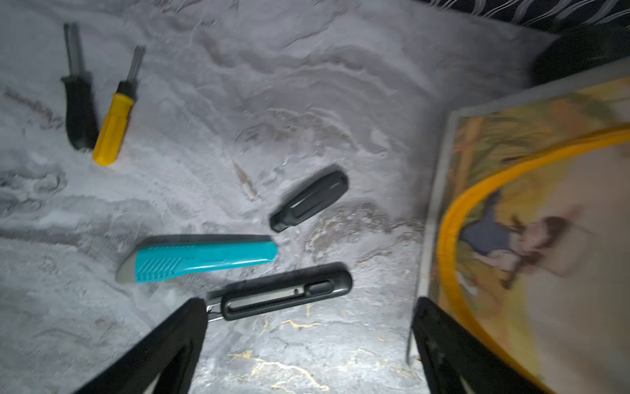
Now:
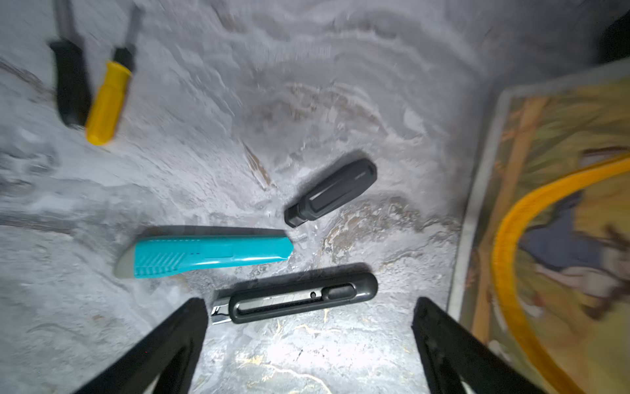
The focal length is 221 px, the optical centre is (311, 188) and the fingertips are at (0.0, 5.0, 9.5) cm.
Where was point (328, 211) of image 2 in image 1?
[307, 217]
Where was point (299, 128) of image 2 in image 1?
[281, 146]
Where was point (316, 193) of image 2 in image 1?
[296, 201]
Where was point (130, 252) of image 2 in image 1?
[131, 259]
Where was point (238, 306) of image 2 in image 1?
[229, 304]
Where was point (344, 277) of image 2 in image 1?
[323, 275]
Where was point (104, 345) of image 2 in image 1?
[105, 347]
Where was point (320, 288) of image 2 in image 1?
[302, 285]
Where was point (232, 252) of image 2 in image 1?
[223, 256]
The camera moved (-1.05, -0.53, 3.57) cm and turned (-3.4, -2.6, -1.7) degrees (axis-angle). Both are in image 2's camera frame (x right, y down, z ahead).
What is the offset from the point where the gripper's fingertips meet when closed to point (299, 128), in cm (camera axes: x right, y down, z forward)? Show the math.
Same point in image 1: (281, 146)
Lens distortion: small
With the camera's turn undone = (281, 146) rotated by (3.4, 2.6, 1.7) degrees = (292, 132)
Parallax in x = 292 - 299 = -7 px, too small to triangulate
Estimated depth ≈ 23.8 cm
Right of the camera ≈ -1.3 cm
Down from the camera ≈ -6.1 cm
From the fingertips = (right, down, depth) - fingertips = (-1.3, -6.1, 23.8) - (0.0, 5.0, 9.5) = (-1.3, -11.1, 14.3) cm
Is that point where the fingertips would close? no
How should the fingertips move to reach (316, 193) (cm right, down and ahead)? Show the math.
Same point in image 1: (296, 201)
Lens distortion: small
With the camera's turn undone = (296, 201) rotated by (3.4, 2.6, 1.7) degrees = (306, 188)
Parallax in x = 306 - 316 = -10 px
Pixels from centre = 306 - 311 = -5 px
Depth = (focal length * move right - pixels from centre * move ahead) / parallax = (221 * (-1.05) - (-5) * 3.57) / (-10) = (-232.05 - (-17.85)) / (-10) = -214.2 / (-10) = 21.4 cm
Right of the camera = (x - centre x) * depth / focal length = (316 - 311) * 21.4 / 221 = 0.5 cm
Down from the camera = (y - centre y) * depth / focal length = (193 - 188) * 21.4 / 221 = 0.5 cm
From the fingertips = (right, down, depth) - fingertips = (0.5, 0.5, 21.4) - (0.0, 5.0, 9.5) = (0.5, -4.5, 11.9) cm
Is that point where the fingertips would close? no
